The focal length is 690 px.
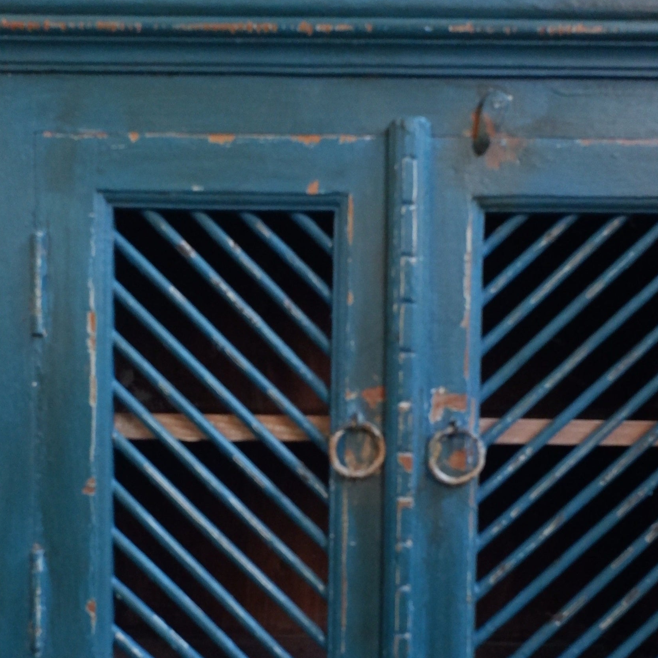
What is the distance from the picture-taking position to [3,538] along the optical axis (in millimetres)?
719

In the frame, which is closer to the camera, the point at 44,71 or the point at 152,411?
the point at 44,71

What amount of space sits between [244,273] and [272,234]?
216 millimetres

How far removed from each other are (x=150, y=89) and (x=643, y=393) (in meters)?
0.63

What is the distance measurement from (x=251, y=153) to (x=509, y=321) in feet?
1.08

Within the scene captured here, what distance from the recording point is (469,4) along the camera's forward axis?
2.33 feet

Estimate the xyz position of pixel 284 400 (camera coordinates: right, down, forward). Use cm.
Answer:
(-5, 8, 76)

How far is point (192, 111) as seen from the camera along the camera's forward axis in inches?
29.0

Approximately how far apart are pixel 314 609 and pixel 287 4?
809 mm

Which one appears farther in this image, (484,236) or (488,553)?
(488,553)

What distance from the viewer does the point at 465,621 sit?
0.73 metres

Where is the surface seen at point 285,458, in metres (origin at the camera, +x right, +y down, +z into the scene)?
(-0.05, 0.14, 0.75)

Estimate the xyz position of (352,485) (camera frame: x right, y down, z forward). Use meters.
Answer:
(0.03, 0.17, 0.73)

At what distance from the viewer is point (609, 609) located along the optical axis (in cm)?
84

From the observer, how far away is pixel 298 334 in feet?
3.39

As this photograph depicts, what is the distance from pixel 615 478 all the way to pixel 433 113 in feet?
1.71

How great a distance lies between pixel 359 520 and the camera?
732 millimetres

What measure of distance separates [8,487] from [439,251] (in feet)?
1.72

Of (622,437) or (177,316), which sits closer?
(622,437)

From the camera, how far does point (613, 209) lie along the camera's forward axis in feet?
2.47

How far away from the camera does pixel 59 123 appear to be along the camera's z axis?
732mm
